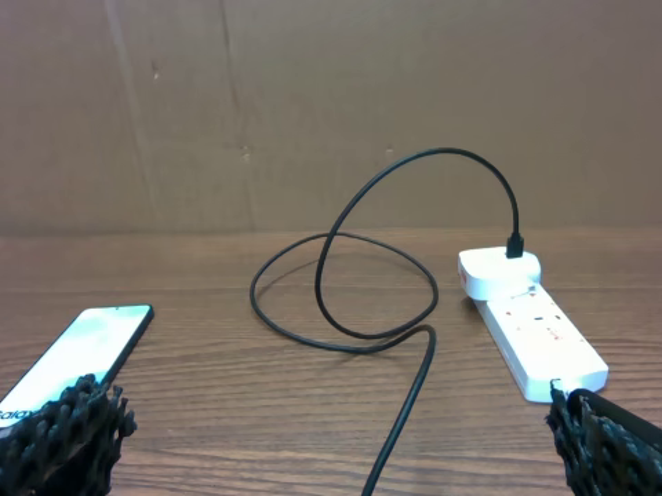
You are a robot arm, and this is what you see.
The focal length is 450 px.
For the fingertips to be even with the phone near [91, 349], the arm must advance 25 cm.
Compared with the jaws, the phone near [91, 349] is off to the left.
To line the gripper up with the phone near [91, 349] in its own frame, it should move 23 cm to the left and 18 cm down.
